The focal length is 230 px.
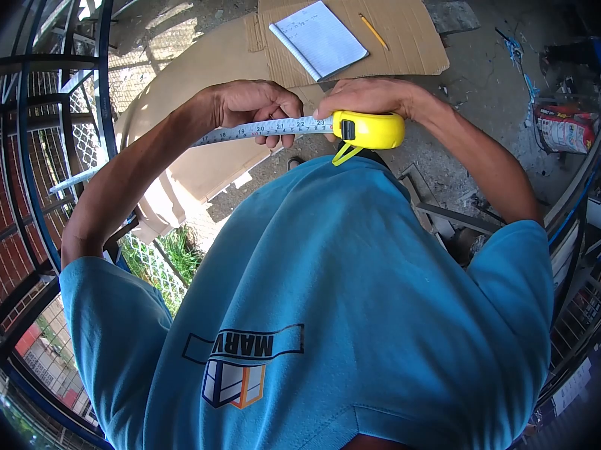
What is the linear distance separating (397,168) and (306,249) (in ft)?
3.895

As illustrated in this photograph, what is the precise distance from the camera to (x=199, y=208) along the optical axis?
1.421m

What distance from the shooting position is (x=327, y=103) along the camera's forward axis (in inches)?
9.19

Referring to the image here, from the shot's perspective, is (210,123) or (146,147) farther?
(210,123)

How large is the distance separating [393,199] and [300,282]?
0.248 meters

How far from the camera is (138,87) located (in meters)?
1.038

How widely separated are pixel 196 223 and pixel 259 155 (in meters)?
1.083

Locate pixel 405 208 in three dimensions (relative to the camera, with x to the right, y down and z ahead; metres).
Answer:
(0.179, -0.027, 0.363)

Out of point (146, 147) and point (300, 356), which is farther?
point (146, 147)

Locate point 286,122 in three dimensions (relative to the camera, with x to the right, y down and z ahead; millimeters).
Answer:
(-18, -129, 269)

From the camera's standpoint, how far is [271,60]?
44.0cm

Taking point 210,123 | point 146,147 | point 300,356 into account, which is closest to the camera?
point 300,356

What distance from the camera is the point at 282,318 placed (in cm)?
18.3

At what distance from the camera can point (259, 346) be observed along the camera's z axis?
6.39 inches

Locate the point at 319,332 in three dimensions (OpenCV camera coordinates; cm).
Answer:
(1.5, 8.5, 16.8)

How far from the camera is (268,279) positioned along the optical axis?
0.222 meters

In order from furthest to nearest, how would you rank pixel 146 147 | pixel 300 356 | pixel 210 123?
pixel 210 123, pixel 146 147, pixel 300 356

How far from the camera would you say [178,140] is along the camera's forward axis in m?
0.219

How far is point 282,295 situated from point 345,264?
0.247 ft

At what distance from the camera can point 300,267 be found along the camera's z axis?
233mm

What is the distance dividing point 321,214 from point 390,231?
0.324 feet

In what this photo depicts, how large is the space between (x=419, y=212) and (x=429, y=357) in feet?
4.206
